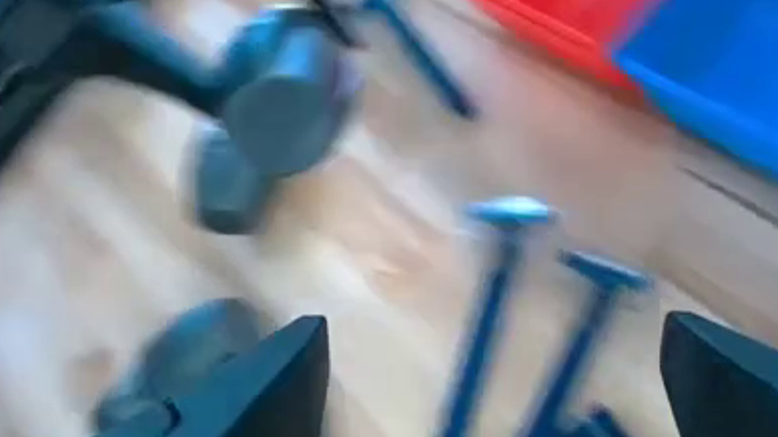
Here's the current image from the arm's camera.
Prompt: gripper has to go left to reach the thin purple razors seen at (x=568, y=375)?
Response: No.

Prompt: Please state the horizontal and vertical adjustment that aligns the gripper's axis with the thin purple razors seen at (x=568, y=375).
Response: You'd move 3.8 centimetres to the right and 9.0 centimetres down.

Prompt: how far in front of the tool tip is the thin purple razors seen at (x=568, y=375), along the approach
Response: Estimated 13.6 centimetres.

